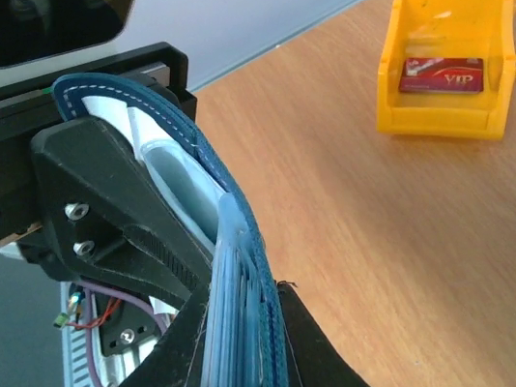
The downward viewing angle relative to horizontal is 56°.
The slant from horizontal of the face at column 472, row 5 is 87°.
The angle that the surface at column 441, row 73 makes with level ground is 1°.
